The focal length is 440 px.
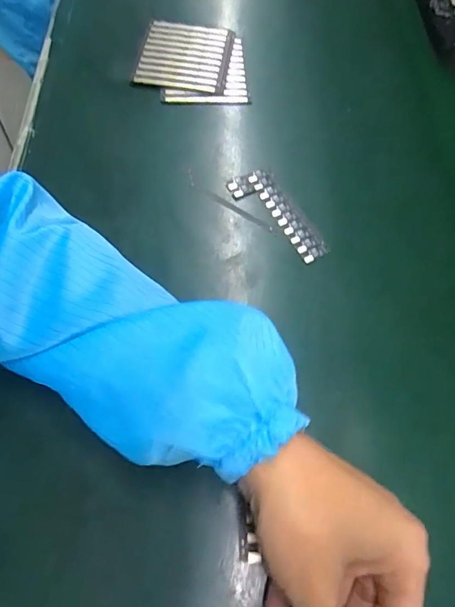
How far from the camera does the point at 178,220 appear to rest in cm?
35.2

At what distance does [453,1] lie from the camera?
0.48 m

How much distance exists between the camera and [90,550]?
0.26 m

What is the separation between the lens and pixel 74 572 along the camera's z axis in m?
0.25

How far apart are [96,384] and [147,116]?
293 mm

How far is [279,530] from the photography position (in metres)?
0.19

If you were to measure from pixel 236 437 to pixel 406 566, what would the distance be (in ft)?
0.32

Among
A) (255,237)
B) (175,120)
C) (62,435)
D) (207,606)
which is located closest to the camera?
(207,606)

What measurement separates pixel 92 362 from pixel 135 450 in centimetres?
4.7

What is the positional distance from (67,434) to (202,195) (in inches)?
8.20

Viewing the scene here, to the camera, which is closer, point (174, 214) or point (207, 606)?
point (207, 606)

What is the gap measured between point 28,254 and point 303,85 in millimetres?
1022

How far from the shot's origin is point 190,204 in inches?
14.15

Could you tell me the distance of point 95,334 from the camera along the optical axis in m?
0.22

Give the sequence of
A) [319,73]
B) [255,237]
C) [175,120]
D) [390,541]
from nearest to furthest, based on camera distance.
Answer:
[390,541], [255,237], [175,120], [319,73]

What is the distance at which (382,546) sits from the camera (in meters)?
0.19

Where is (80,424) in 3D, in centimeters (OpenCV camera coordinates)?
(-9.0, 7.4, 27.4)

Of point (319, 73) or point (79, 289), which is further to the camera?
point (319, 73)

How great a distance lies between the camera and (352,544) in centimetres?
18.7

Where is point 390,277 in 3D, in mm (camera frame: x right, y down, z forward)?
(127, -21, 334)

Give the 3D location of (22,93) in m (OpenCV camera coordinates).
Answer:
(-0.422, -0.435, 0.897)

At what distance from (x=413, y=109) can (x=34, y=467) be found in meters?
0.94

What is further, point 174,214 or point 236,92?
point 236,92
